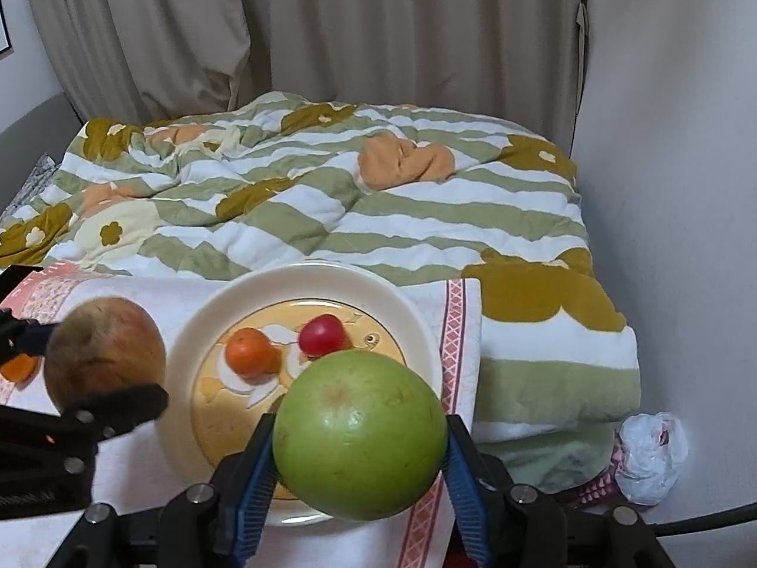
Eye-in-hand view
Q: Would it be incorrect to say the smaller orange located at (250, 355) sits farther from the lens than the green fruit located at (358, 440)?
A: No.
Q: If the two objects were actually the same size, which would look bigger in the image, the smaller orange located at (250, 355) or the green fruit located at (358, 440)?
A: The green fruit.
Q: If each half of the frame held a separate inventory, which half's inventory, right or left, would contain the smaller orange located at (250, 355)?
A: Left.
